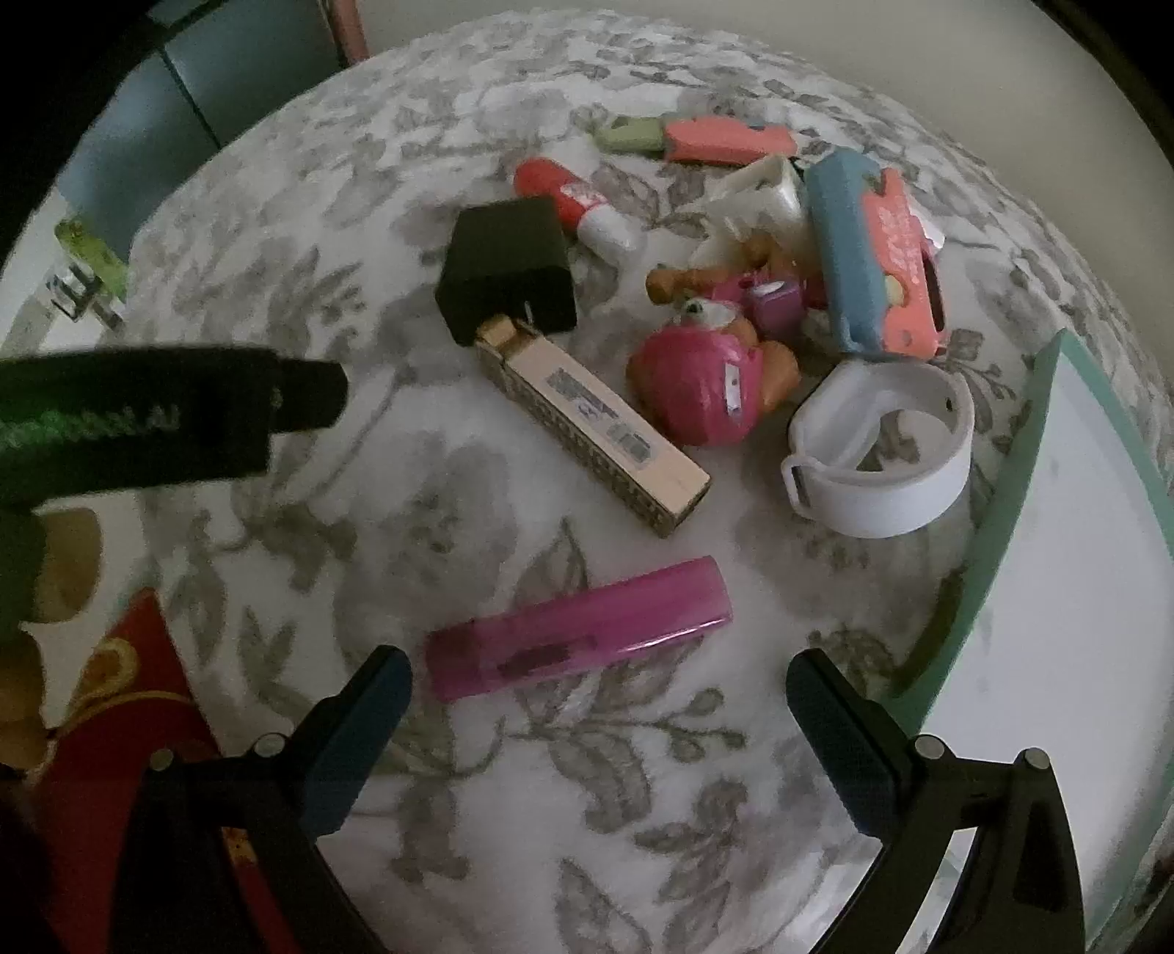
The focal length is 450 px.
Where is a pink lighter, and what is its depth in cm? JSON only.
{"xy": [579, 637], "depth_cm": 11.1}
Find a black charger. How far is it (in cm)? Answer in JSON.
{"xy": [509, 271], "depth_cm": 11.8}
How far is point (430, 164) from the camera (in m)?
0.18
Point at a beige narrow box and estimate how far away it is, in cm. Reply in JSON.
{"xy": [594, 425], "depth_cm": 11.4}
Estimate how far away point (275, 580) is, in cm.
12.5
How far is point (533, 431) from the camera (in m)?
0.14
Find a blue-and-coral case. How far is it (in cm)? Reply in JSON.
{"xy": [872, 265], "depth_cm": 9.3}
